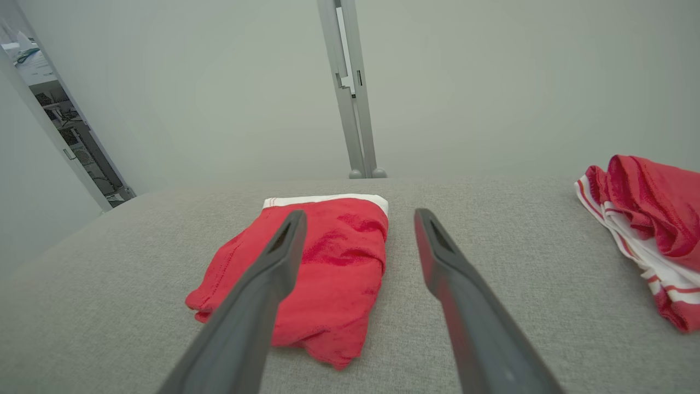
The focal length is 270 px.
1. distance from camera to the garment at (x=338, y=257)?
24.5 cm from the camera.
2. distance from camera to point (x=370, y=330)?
21.5 cm from the camera.
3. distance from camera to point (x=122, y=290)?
31.2 cm from the camera.
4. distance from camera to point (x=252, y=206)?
42.9 cm from the camera.
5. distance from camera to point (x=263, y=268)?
8.0 cm from the camera.
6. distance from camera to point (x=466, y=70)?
58.3 cm from the camera.
